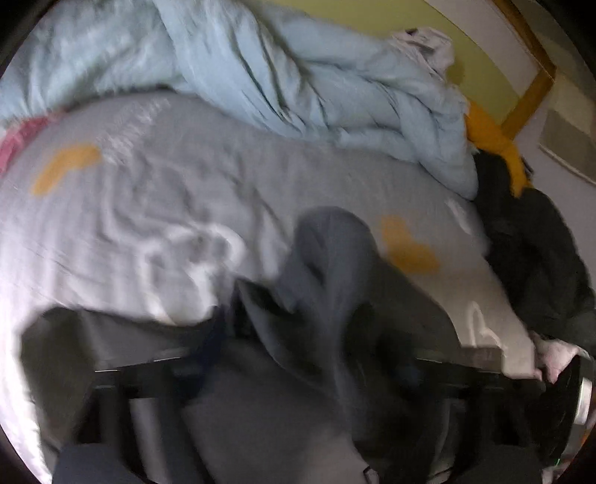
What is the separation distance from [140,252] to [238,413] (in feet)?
0.62

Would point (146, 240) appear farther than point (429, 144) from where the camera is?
No

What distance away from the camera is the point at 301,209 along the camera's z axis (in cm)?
31.6

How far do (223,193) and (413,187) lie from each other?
1.388ft

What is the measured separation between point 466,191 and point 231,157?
2.257 feet

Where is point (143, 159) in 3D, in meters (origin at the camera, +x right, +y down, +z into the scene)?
(-0.229, -0.135, 0.268)

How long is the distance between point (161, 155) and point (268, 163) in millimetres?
173

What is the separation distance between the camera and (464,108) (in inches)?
20.96

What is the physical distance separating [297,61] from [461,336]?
1.953ft

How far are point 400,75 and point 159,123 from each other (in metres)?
0.49

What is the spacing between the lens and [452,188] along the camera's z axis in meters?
0.56

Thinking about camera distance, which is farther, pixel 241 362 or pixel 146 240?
pixel 146 240

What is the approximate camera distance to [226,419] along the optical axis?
12.2 centimetres

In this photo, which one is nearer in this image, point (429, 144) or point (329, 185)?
point (329, 185)

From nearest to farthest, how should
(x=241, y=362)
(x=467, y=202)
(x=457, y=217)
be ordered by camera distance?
(x=241, y=362) < (x=457, y=217) < (x=467, y=202)

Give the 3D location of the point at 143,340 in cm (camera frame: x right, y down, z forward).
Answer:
(-11.3, 6.7, 13.2)

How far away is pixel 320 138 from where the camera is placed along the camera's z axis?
1.312 ft

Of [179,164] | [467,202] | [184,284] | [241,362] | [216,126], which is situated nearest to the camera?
[241,362]

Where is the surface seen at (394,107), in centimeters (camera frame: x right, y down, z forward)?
(22.3, -32.5, 41.6)

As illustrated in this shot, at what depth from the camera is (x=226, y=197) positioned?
288 millimetres

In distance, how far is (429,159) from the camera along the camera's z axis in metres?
0.48

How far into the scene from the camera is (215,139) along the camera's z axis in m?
0.34

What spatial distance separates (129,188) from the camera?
237mm
